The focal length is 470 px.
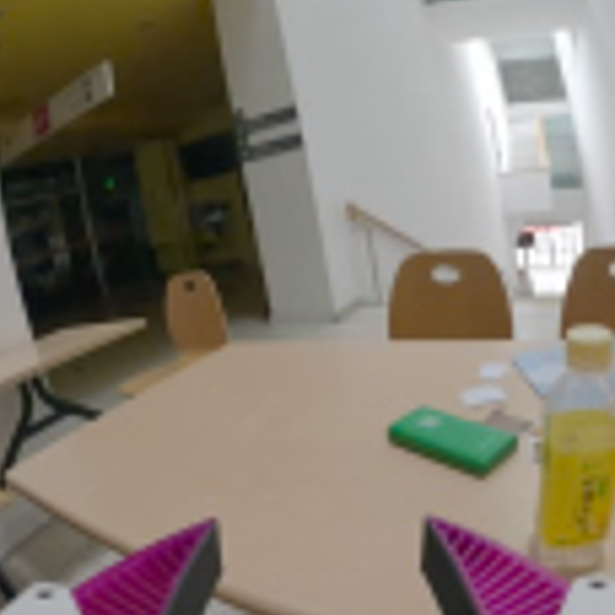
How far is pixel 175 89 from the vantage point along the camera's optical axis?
5609 mm

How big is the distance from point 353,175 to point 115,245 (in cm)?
507.3

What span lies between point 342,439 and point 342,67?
3797 millimetres

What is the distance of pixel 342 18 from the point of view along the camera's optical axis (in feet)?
11.948

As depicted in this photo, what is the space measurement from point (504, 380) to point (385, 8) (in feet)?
16.224

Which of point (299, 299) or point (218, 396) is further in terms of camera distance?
point (299, 299)

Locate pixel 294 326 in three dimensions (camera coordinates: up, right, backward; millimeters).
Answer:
(-144, -106, -3713)

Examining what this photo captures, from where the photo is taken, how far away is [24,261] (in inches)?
243.01

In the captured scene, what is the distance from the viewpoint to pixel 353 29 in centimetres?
376.1

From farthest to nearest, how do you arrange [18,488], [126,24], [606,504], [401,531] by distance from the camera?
[126,24] → [18,488] → [401,531] → [606,504]

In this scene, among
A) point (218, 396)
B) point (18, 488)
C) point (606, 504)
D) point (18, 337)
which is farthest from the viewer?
point (18, 337)

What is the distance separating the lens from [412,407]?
0.577 meters

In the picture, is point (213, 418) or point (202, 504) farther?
point (213, 418)

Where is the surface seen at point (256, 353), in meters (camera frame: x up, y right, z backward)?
(-0.089, -0.101, -0.926)

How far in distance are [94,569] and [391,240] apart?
11.542 feet

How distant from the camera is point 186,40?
4.277m

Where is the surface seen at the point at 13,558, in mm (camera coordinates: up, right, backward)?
(-925, -1142, -1349)

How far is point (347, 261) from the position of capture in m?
3.661

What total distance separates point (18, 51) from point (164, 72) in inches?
84.22

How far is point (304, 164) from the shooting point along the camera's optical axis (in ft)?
10.875

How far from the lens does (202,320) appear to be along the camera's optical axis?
6.649 ft

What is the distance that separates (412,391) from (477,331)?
66.6 centimetres
